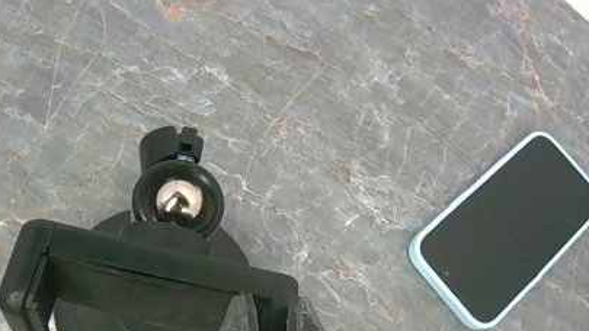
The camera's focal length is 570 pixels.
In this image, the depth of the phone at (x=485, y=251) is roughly 37 cm.
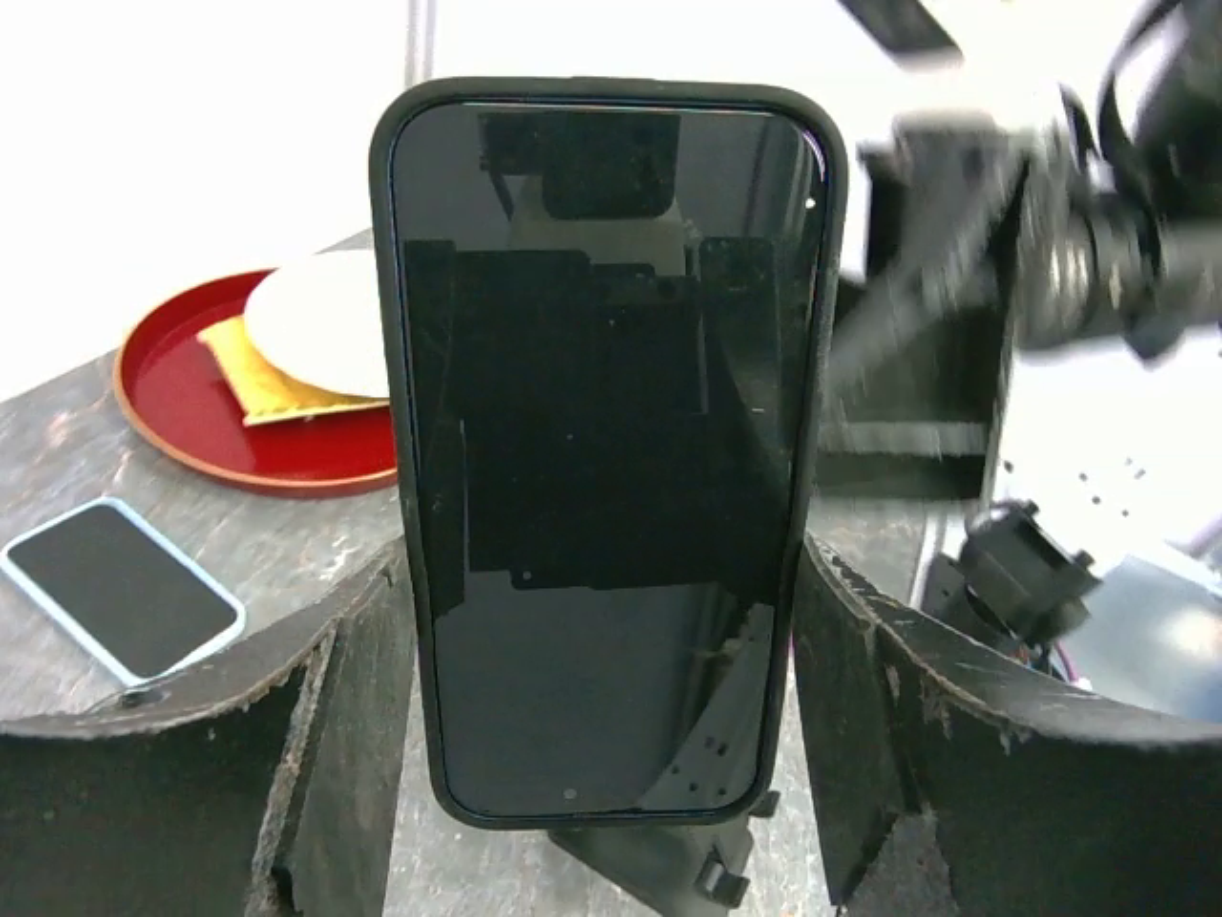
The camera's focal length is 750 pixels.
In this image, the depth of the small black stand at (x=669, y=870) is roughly 44 cm.
